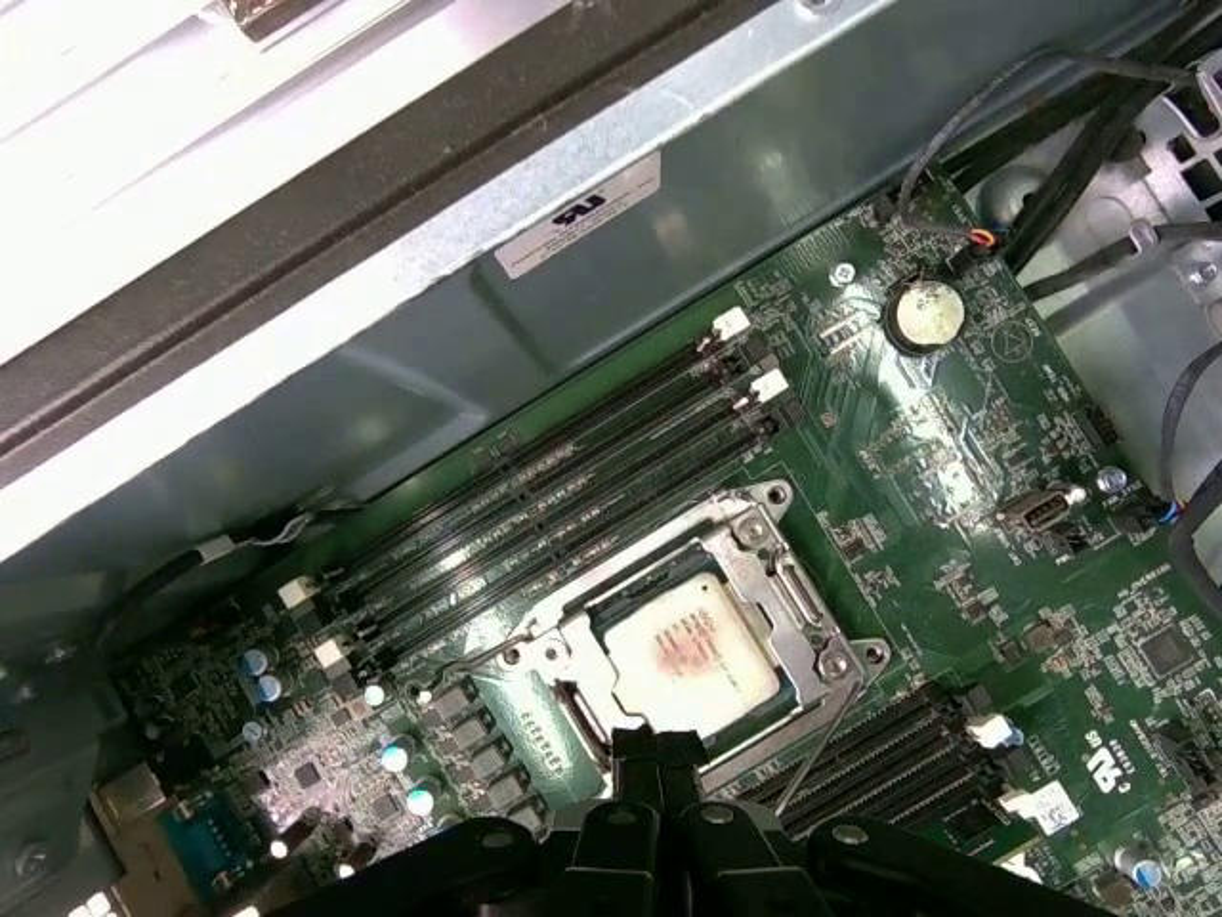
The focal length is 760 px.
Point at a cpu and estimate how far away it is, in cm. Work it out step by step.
Pixel: (678, 660)
Endpoints: (620, 706), (746, 627)
Apparent size = √((746 − 620)² + (706 − 627)²) = 149 px
Actual size ≈ 4.4 cm
Distance = focal length × actual size / apparent size = 760 × 4.4 / 149 = 22.4 cm
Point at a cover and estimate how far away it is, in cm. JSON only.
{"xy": [781, 583], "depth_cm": 22.1}
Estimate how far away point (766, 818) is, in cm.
10.9
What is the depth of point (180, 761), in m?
0.222
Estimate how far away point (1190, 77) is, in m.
0.210
